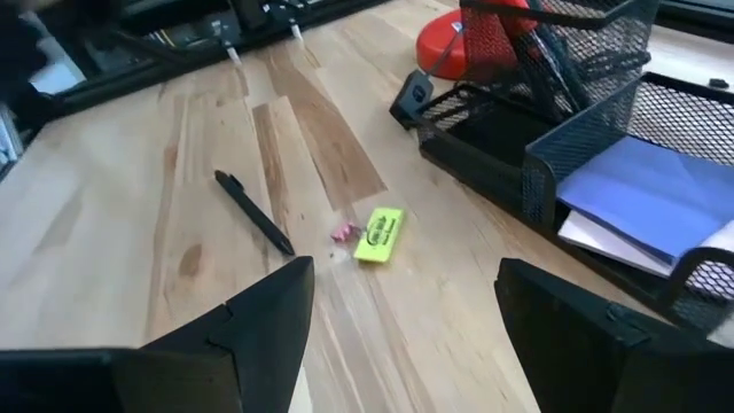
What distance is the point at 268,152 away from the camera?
1.180 ft

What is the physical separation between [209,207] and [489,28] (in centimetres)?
25.7

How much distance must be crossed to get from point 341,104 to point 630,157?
267 mm

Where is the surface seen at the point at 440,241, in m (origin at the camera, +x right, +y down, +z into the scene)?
(0.042, 0.022, 0.234)

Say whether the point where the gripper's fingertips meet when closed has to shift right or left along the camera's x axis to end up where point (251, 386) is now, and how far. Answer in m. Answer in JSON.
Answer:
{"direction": "left", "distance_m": 0.032}

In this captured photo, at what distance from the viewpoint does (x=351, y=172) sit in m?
0.306

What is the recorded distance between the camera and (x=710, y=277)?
0.170 m

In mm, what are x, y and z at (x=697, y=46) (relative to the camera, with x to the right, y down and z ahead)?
(284, -140, 324)

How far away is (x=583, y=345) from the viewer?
0.225 ft

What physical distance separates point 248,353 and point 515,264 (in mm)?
69

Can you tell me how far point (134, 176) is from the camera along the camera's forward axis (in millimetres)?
383

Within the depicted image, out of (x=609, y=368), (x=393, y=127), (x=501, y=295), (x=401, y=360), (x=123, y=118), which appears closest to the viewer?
(x=609, y=368)

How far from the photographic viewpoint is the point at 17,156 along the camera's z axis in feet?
1.618

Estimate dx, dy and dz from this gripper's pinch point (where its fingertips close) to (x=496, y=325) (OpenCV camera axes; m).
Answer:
(0.051, 0.041, 0.078)

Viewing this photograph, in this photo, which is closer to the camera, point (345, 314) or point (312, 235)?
point (345, 314)

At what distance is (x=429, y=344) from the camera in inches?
7.39

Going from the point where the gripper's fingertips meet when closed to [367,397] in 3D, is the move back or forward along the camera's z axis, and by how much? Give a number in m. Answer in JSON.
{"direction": "forward", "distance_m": 0.067}

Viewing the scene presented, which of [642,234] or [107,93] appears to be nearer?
[642,234]

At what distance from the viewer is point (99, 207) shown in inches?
13.98

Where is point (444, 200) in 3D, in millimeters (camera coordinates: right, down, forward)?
(49, -4, 259)

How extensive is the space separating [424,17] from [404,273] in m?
0.439

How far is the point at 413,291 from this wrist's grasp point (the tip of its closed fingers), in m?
0.108

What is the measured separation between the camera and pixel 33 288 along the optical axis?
28.8 cm

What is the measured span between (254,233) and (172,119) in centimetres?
28.4

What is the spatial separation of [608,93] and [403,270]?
0.165 metres

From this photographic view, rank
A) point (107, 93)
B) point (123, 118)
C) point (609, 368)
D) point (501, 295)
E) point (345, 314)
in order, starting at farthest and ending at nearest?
point (107, 93) → point (123, 118) → point (345, 314) → point (501, 295) → point (609, 368)

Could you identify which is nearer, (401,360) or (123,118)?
(401,360)
